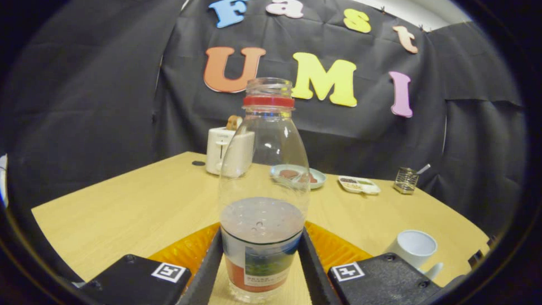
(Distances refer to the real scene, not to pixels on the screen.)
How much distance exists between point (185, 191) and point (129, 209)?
0.172 m

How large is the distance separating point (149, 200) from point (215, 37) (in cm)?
99.2

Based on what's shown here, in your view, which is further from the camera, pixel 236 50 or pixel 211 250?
pixel 236 50

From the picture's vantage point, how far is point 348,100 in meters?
0.811

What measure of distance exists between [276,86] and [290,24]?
103.7cm

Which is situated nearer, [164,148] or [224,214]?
[224,214]

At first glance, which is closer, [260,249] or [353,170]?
[260,249]

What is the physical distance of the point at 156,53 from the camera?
0.680 metres

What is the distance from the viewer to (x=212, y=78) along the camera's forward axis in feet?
2.664

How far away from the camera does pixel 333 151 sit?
84.8cm

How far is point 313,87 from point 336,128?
9.99 inches

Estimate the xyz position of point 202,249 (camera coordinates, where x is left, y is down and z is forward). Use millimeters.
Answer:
(44, 74, 96)

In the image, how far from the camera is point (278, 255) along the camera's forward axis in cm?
10.4

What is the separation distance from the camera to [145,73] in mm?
667

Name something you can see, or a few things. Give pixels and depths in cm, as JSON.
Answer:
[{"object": "uncapped juice bottle", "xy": [263, 198], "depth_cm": 9.9}, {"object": "orange coaster", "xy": [338, 248], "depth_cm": 9.6}]

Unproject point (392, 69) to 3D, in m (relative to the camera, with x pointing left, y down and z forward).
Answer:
(-0.723, -0.545, 0.750)

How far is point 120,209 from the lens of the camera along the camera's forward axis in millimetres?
266

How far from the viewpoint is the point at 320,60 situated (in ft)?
2.592
